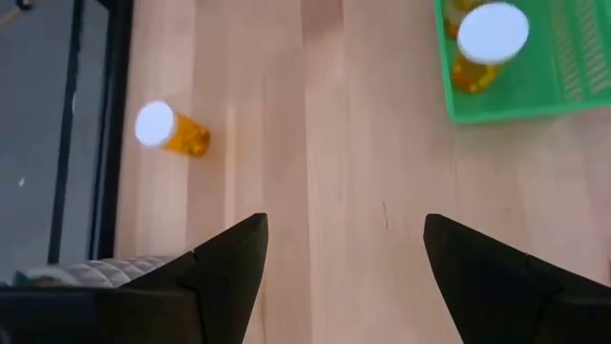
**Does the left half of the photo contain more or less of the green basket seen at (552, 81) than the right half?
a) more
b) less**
b

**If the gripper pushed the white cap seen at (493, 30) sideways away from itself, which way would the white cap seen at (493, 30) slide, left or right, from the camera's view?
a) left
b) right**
b

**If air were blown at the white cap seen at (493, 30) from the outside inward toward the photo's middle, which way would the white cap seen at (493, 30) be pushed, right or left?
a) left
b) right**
a

